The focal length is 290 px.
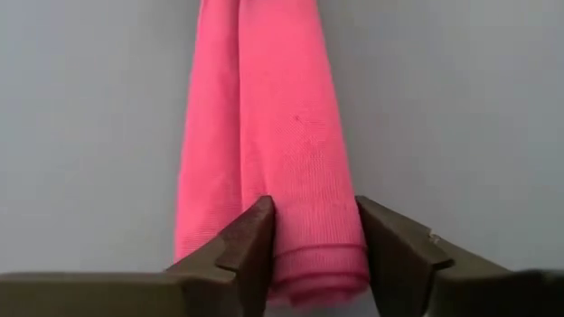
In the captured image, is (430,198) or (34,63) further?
(34,63)

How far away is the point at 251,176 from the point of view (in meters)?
0.111

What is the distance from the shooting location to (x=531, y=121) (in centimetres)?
13.6

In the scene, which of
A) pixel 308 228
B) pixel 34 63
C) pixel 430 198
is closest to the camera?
pixel 308 228

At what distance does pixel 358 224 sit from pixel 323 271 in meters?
0.019

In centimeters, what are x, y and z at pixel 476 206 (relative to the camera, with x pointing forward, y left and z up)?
(12.0, -8.1, -2.0)

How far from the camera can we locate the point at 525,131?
134mm

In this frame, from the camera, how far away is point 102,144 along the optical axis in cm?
14.5

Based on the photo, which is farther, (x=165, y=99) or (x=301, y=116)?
(x=165, y=99)

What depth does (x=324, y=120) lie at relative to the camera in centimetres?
11.0

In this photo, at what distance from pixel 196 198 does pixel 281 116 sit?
4.8 centimetres

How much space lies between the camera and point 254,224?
80 millimetres

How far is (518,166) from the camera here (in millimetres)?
127

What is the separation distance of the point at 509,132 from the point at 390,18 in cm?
8.8

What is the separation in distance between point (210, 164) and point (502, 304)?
10.6 cm

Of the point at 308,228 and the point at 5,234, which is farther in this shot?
the point at 5,234

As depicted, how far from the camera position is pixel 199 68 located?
14.6cm

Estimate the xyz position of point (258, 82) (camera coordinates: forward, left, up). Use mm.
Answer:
(123, 10, 32)

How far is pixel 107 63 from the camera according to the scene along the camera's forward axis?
0.549 ft

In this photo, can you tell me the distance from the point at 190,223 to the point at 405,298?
0.269 feet

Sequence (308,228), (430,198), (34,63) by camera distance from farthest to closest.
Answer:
1. (34,63)
2. (430,198)
3. (308,228)

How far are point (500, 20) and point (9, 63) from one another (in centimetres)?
28.3

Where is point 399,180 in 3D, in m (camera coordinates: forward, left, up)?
(0.127, -0.051, -0.010)
